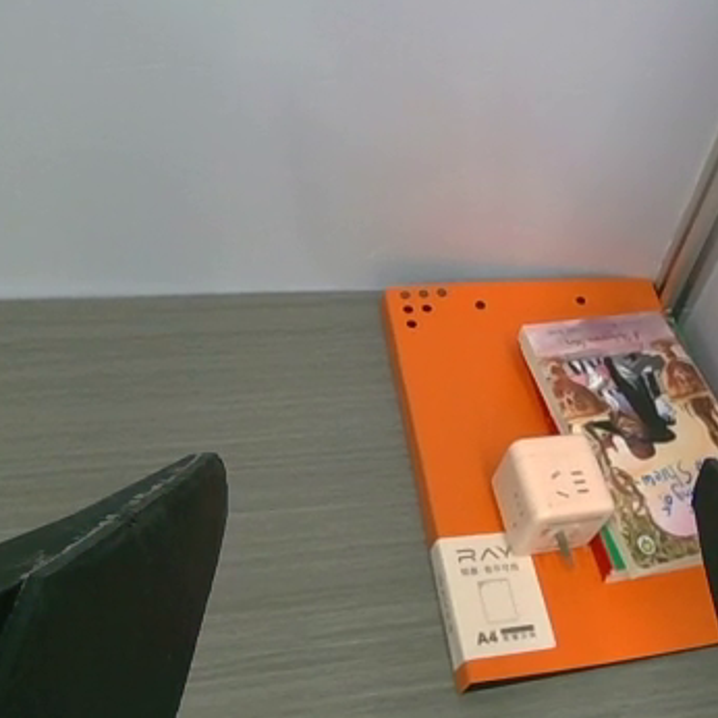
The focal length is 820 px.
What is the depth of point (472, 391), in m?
0.599
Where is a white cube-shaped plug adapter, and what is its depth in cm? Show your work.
Position in the image: (548, 486)
Edges: (537, 438), (567, 546)
Span in the image = √((567 - 537)² + (546 - 438)²) = 112 px
Real span ≈ 6.9 cm
Distance from the camera = focal length × real span / span in the image = 820 × 6.9 / 112 = 50.5 cm
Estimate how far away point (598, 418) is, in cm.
56.9
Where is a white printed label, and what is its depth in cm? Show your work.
Position in the image: (494, 609)
Edges: (480, 537), (504, 655)
Span in the image = √((504 - 480)² + (655 - 537)²) = 120 px
Real span ≈ 7.5 cm
Distance from the camera = focal length × real span / span in the image = 820 × 7.5 / 120 = 51.2 cm
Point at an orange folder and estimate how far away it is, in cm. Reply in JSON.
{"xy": [472, 401], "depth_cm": 59.3}
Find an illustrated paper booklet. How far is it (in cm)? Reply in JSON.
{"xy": [619, 380], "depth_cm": 59.5}
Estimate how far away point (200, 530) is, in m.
0.135
